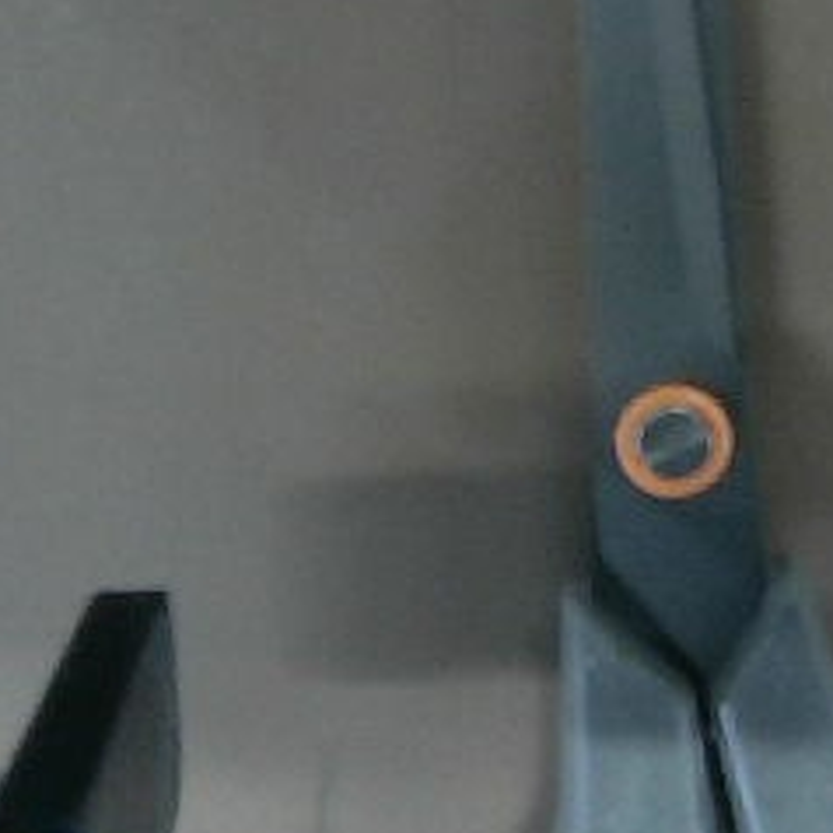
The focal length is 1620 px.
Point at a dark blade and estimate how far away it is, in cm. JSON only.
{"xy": [687, 561], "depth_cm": 15.3}
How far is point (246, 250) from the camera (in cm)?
15.4
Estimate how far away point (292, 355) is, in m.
0.155
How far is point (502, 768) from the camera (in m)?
0.161
